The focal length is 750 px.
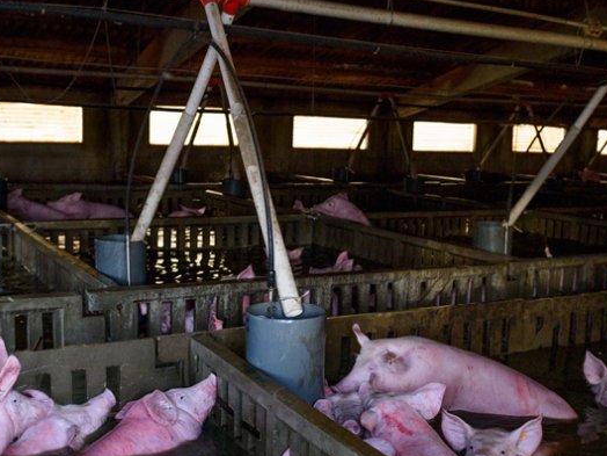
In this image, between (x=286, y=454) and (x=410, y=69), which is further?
(x=410, y=69)

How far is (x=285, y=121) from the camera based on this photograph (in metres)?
17.5

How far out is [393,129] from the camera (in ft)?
62.4

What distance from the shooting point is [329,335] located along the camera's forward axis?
4371 mm

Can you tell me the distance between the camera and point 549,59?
1300 cm

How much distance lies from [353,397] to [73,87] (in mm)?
13001

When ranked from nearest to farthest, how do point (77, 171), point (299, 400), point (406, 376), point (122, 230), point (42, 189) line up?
point (299, 400) < point (406, 376) < point (122, 230) < point (42, 189) < point (77, 171)

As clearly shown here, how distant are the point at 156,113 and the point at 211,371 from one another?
12.9m

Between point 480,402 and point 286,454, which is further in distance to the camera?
point 480,402

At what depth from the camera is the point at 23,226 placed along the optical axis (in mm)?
7042

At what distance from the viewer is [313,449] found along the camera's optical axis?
2.80 meters

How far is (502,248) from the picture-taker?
6.83m

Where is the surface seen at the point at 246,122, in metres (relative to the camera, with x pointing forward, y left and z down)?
(3.92, 0.30, -0.54)

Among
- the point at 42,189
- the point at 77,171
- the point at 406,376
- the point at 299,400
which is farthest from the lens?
the point at 77,171

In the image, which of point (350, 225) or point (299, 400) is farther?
point (350, 225)

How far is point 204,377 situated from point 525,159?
19.2 m

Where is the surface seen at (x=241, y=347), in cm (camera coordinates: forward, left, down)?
(420, 34, 67)

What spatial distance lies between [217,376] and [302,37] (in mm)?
2302

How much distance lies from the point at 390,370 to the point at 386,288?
1.22 m

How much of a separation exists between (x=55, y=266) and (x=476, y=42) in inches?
423

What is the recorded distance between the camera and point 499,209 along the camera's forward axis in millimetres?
10304

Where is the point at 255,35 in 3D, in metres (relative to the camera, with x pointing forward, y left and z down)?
(4.37, 0.27, -1.10)

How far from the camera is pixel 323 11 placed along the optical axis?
5.94 m
